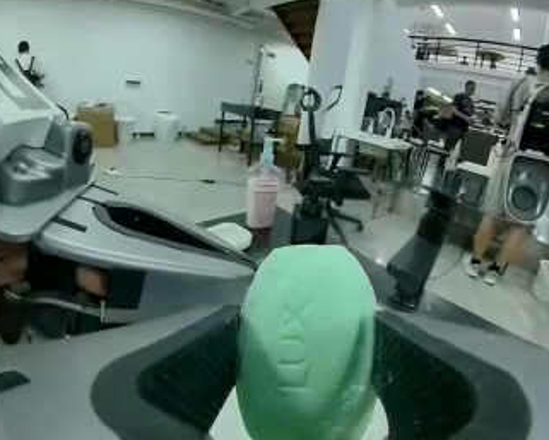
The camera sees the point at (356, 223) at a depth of 2.27 m.
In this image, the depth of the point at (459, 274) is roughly 1.71 m.
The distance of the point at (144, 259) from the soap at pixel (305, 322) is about 0.07 m.
